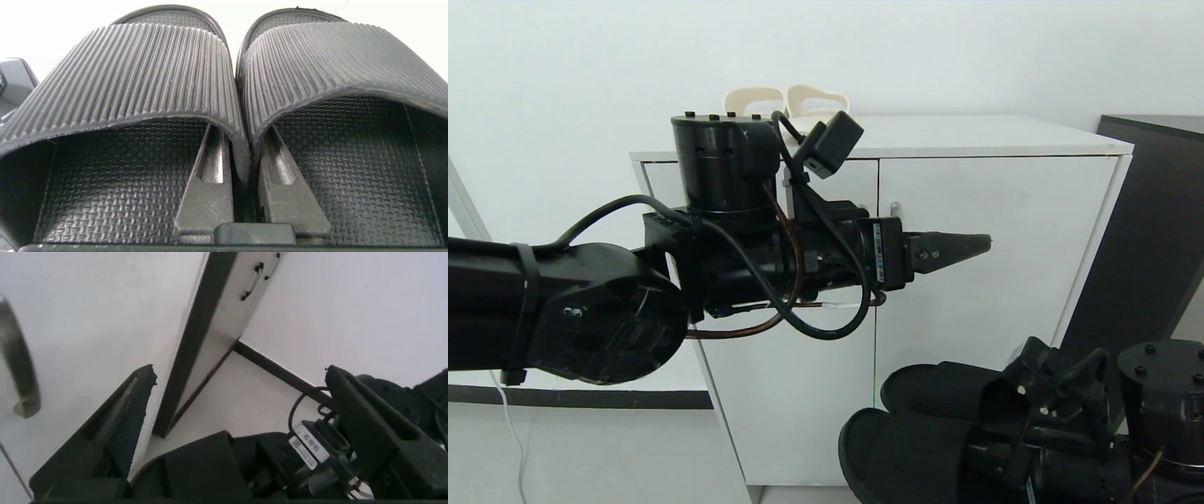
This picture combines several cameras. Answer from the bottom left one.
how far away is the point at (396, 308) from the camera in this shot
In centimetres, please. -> 82.6 centimetres from the camera.
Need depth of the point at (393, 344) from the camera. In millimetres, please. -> 890 millimetres or so.
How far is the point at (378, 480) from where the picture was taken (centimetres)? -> The point at (378, 480) sits about 8.3 centimetres away.
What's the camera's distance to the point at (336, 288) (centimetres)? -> The point at (336, 288) sits about 85.7 centimetres away.
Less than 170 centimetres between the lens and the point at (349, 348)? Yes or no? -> yes
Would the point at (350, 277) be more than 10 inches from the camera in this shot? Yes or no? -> yes
